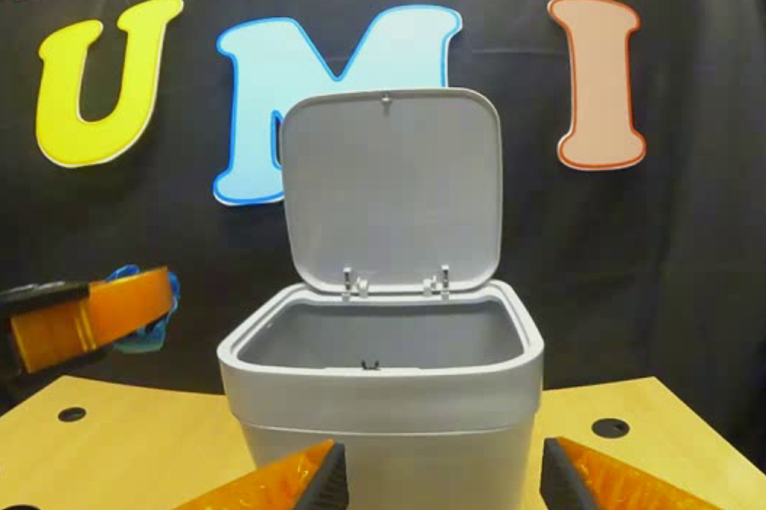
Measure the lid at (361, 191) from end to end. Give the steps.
Real span ≈ 18.5 cm
Opposite edges: (285, 191), (500, 191)
Span in pixels = 500 − 285 = 215 px
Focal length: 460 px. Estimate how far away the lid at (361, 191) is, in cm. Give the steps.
Depth = focal length × real span ÷ span in pixels = 460 × 18.5 ÷ 215 = 39.6 cm
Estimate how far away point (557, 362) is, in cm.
68.7
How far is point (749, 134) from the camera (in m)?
0.582
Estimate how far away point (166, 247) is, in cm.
59.2
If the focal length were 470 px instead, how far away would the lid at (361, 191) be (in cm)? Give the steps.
Depth = focal length × real span ÷ span in pixels = 470 × 18.5 ÷ 215 = 40.4 cm
